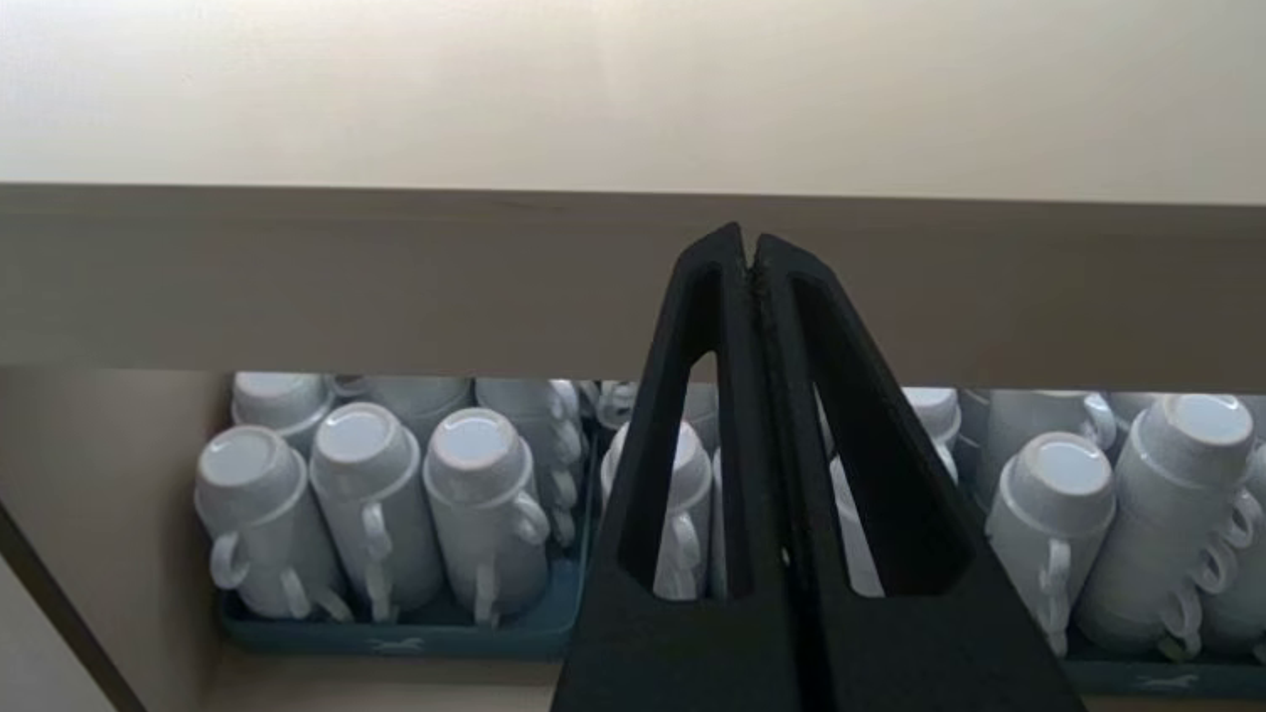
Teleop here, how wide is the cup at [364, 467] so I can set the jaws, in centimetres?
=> 6.8 cm
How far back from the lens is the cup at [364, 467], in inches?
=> 28.6 in
